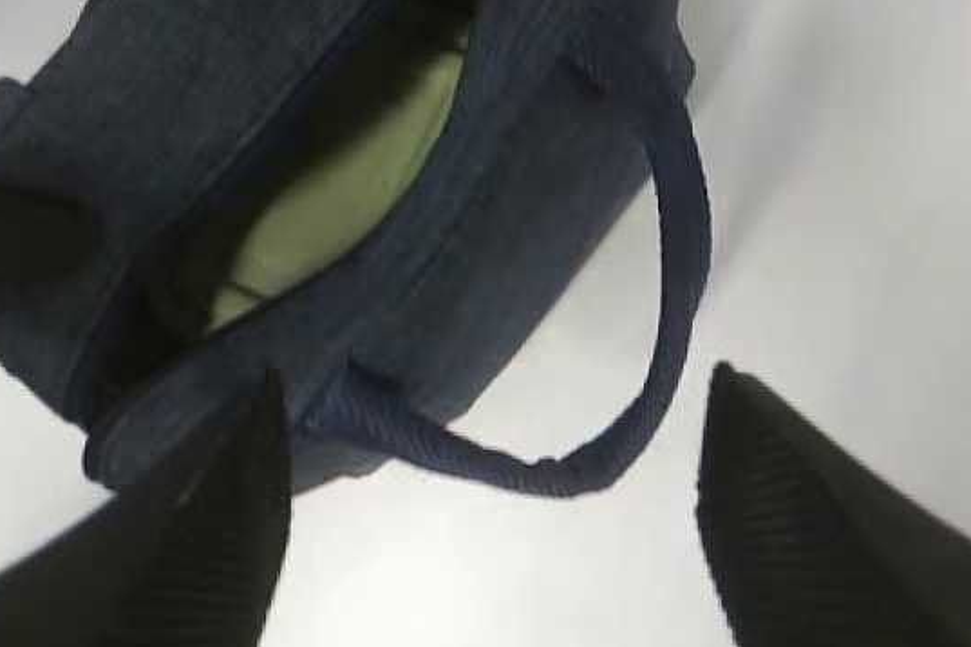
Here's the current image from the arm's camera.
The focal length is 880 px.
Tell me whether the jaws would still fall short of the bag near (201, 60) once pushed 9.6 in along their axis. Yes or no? no
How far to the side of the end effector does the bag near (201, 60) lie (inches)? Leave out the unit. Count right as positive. -2.9
